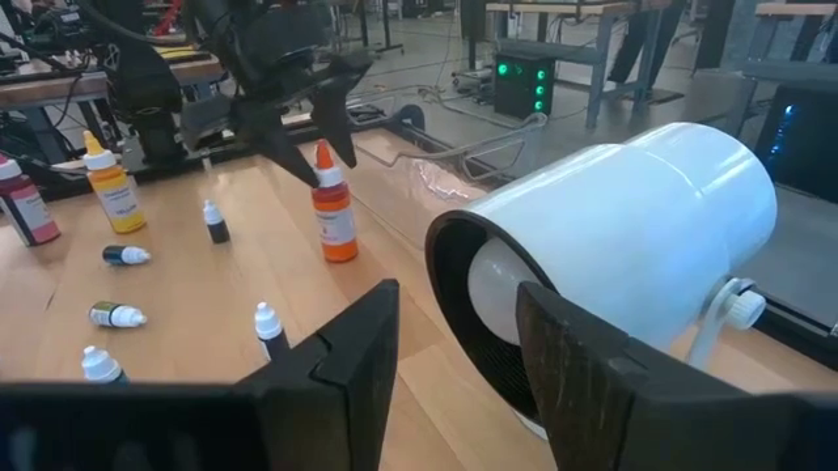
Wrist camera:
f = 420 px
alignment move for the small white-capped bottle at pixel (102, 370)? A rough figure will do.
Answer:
Left 211 millimetres, down 119 millimetres.
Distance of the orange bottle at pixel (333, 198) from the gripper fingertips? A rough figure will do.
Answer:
About 295 millimetres.
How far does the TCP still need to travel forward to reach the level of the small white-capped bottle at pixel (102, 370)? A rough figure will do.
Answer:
About 123 millimetres.
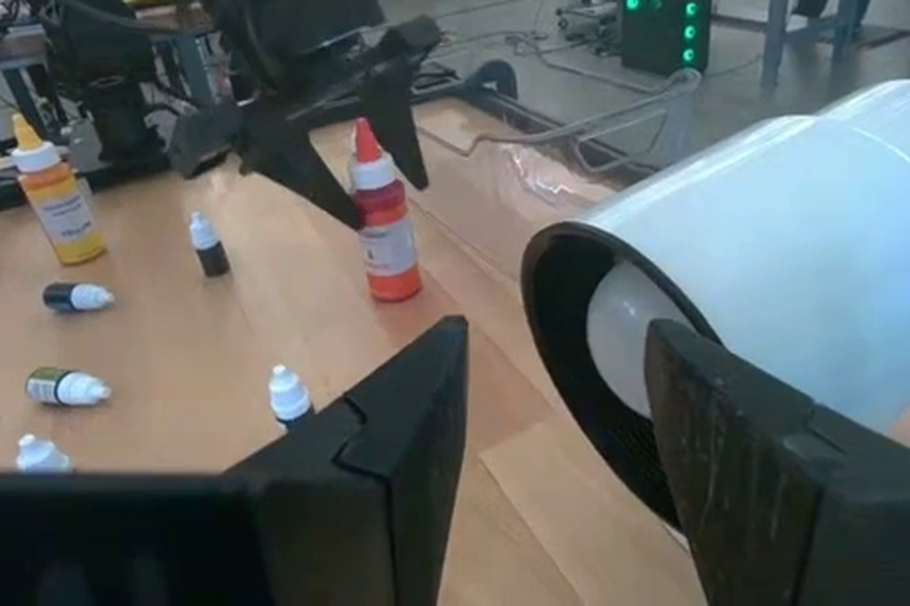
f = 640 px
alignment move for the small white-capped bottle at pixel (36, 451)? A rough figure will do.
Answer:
Left 206 millimetres, down 118 millimetres.
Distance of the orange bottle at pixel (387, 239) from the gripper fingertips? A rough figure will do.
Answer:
About 301 millimetres.
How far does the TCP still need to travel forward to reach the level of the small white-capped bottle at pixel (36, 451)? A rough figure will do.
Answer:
About 124 millimetres.
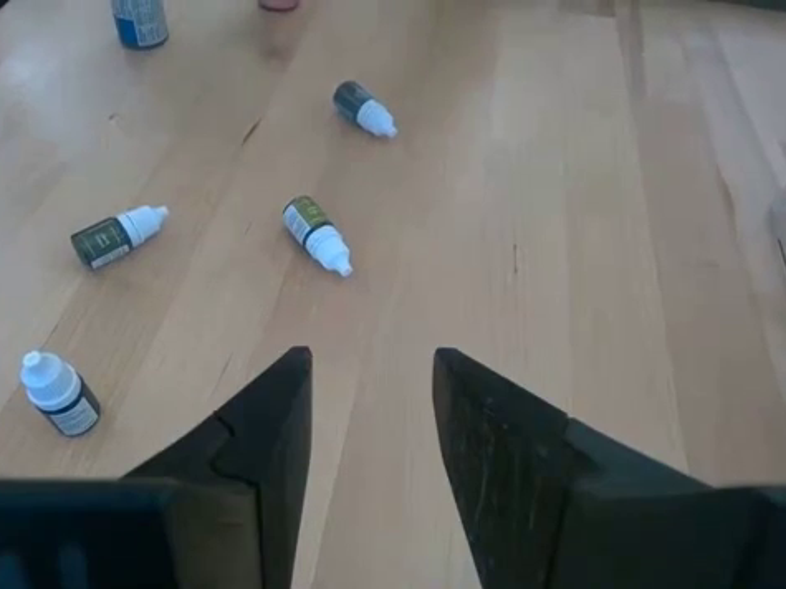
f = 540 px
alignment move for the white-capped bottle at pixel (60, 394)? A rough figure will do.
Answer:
Left 104 millimetres, down 44 millimetres.
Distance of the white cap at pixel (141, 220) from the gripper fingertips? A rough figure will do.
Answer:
About 192 millimetres.
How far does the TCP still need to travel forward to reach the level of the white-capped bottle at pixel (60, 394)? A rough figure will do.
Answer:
About 71 millimetres.
